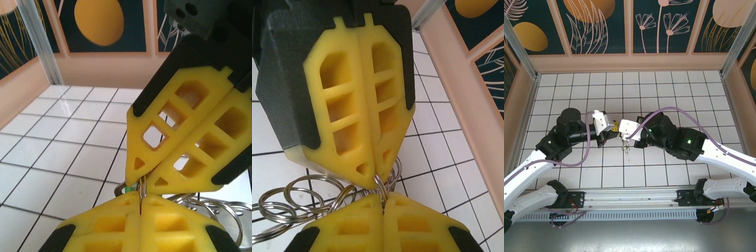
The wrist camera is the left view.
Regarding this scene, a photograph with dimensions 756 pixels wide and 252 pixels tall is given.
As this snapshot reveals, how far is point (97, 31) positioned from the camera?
28.70 inches

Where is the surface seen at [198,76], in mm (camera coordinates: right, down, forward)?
(27, -19, 78)

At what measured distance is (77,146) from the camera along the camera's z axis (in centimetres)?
55.9

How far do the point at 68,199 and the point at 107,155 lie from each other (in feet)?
0.449

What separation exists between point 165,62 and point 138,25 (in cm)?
66.8

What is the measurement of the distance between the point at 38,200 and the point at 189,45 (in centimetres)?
46.7

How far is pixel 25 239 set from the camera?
38.7 centimetres

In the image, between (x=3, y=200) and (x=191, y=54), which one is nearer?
(x=191, y=54)

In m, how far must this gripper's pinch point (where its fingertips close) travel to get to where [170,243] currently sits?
0.036

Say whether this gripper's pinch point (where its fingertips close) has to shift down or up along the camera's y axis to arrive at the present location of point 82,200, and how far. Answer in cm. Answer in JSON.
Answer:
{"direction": "down", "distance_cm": 12.0}

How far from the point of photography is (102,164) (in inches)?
19.64

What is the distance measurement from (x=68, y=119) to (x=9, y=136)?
0.584 feet

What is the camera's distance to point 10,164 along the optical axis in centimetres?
54.3

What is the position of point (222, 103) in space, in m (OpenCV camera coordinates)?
(0.037, -0.009, 0.077)

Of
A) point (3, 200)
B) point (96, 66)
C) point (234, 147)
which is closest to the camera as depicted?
point (234, 147)

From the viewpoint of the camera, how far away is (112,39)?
0.732 meters

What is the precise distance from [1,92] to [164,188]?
0.746 metres

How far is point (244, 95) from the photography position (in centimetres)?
7.4

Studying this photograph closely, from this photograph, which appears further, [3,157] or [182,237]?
[3,157]

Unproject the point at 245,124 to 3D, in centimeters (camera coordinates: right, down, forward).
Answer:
(4.6, -0.1, 7.7)

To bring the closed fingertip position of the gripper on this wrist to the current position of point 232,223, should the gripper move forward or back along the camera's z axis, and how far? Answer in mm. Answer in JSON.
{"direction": "forward", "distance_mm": 245}

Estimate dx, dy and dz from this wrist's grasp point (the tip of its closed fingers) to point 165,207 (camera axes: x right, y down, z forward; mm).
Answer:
(9, -5, -19)

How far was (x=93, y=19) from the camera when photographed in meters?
0.708

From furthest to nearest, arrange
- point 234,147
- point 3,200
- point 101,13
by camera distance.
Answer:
point 101,13, point 3,200, point 234,147

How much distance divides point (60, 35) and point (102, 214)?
2.741 feet

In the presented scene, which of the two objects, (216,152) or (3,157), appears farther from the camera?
(3,157)

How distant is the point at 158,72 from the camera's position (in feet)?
0.268
